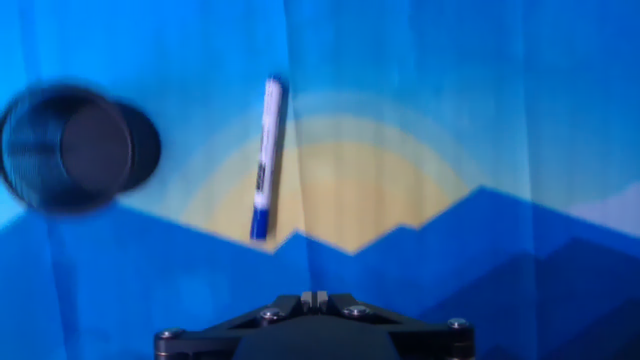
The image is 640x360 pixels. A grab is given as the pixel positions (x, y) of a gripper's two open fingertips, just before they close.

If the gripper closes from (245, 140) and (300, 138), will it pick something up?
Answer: No

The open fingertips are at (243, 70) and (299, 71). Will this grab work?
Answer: No

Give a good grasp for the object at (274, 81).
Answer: [[237, 97], [305, 113]]

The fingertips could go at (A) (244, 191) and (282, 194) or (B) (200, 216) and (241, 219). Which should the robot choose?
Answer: A

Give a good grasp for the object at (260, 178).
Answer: [[243, 193], [282, 197]]

